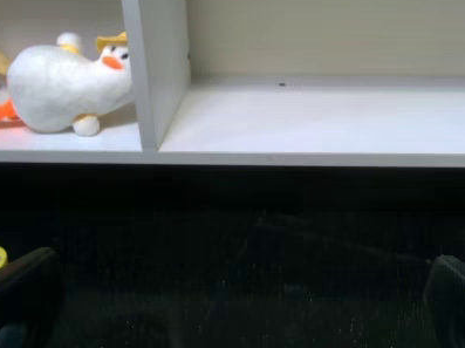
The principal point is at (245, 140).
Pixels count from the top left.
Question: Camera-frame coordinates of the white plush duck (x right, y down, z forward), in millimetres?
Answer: [-154, -45, 328]

